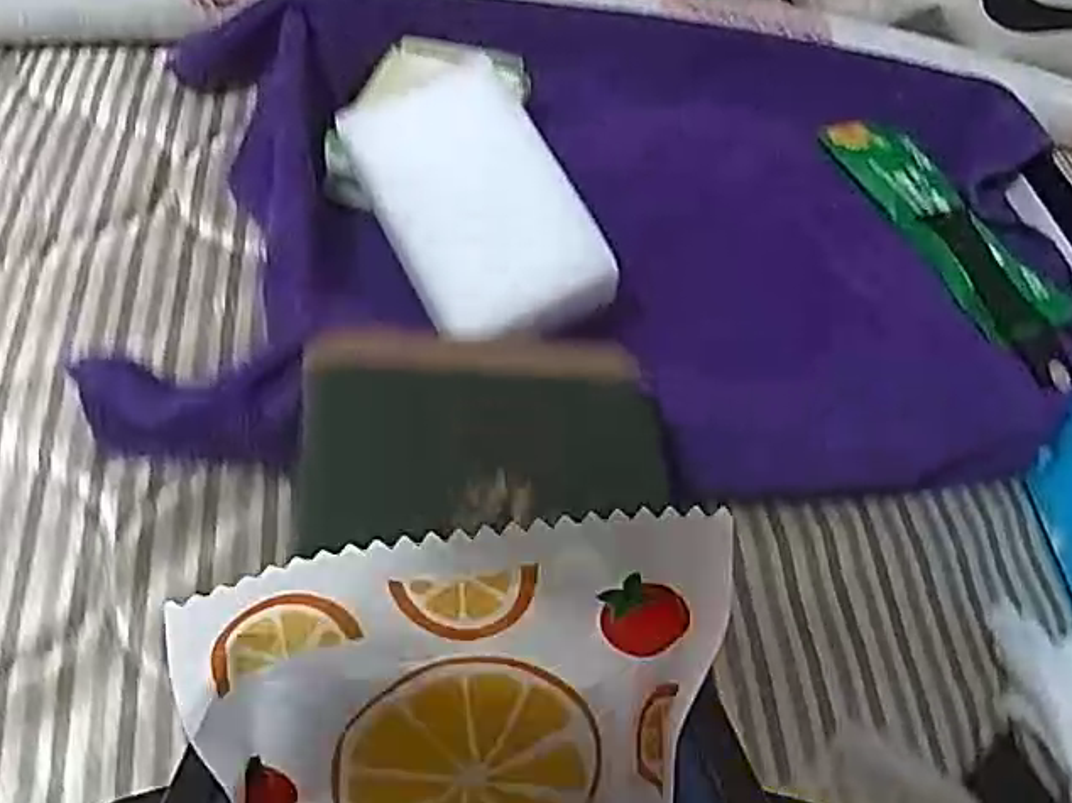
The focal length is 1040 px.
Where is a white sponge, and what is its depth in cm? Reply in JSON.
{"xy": [482, 203], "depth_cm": 27.7}
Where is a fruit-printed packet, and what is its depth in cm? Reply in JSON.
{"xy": [465, 761], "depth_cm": 10.6}
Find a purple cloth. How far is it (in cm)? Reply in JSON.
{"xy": [736, 220], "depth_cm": 37.0}
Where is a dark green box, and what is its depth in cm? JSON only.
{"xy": [482, 440], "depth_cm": 21.1}
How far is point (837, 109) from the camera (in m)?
0.418
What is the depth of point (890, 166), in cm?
39.7
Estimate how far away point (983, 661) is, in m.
0.273
